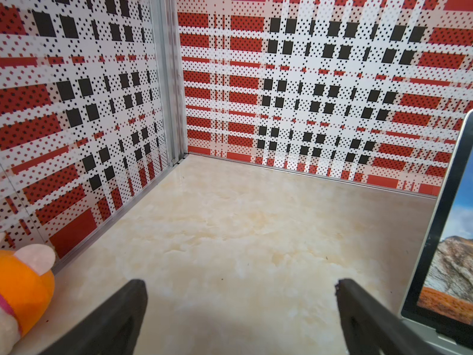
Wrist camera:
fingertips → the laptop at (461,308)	24.6 cm
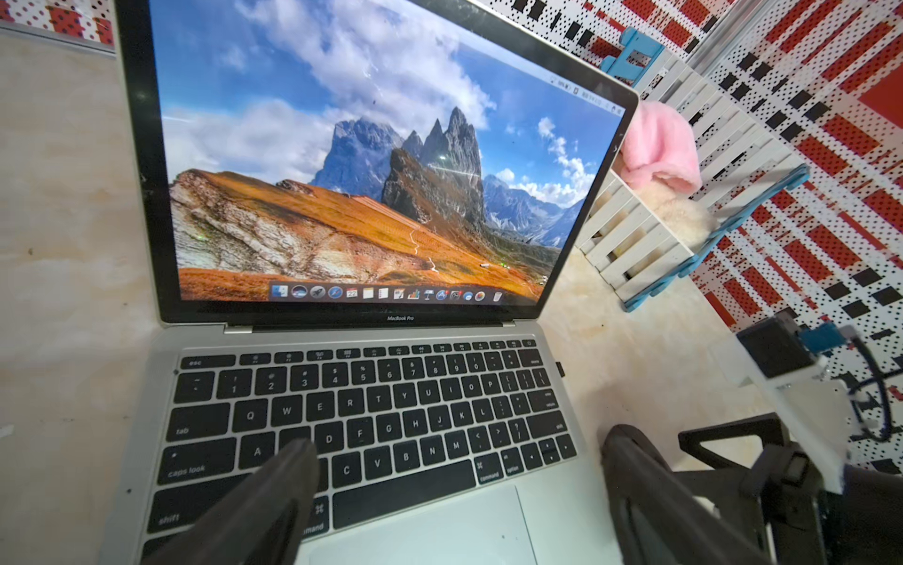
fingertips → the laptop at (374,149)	16.0 cm
